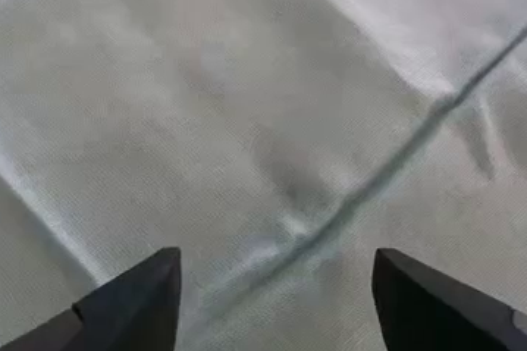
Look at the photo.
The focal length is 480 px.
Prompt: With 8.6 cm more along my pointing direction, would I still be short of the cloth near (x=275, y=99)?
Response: No.

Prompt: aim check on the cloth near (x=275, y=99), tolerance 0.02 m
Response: No.

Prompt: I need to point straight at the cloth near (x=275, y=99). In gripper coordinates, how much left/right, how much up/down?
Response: Left 0.3 cm, up 3.3 cm.

